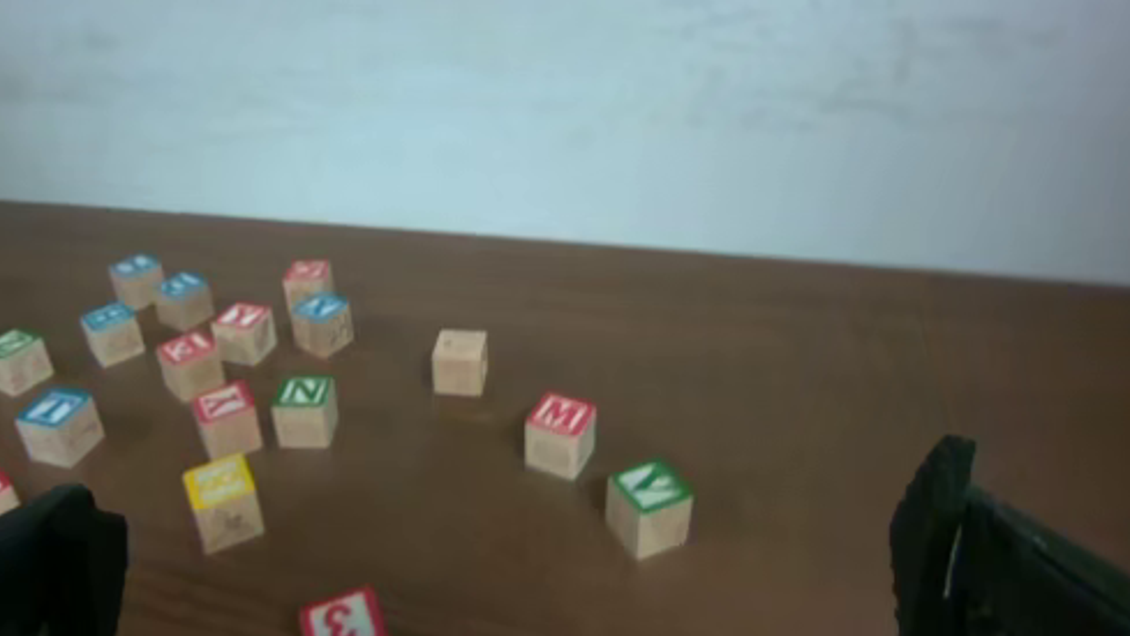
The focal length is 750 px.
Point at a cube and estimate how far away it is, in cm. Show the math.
Position in the image: (560, 422)
Edges: (550, 472), (568, 398)
Span in the image = √((568 - 550)² + (472 - 398)²) = 76 px
Real span ≈ 4.2 cm
Distance = focal length · real span / span in the image = 750 · 4.2 / 76 = 41.4 cm
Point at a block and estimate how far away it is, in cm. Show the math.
Position in the image: (648, 498)
Edges: (609, 523), (692, 493)
Span in the image = √((692 - 609)² + (523 - 493)²) = 88 px
Real span ≈ 4.4 cm
Distance = focal length · real span / span in the image = 750 · 4.4 / 88 = 37.5 cm
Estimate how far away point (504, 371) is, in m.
0.504
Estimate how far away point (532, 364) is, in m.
0.508
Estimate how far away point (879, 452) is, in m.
0.420
